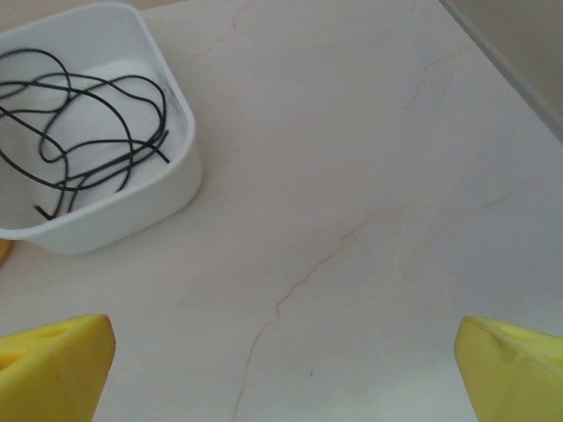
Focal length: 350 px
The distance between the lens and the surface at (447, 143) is 12 inches.
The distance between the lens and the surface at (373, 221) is 11 inches.
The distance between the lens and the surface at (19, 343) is 3 inches.
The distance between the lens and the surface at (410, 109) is 13 inches.
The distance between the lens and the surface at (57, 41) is 14 inches.
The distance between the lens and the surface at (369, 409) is 8 inches.
